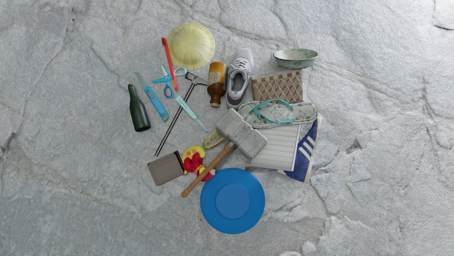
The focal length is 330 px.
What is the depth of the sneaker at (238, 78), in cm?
113.3
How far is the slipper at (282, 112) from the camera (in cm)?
108.9
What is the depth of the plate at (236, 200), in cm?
111.2
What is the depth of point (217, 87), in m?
1.125
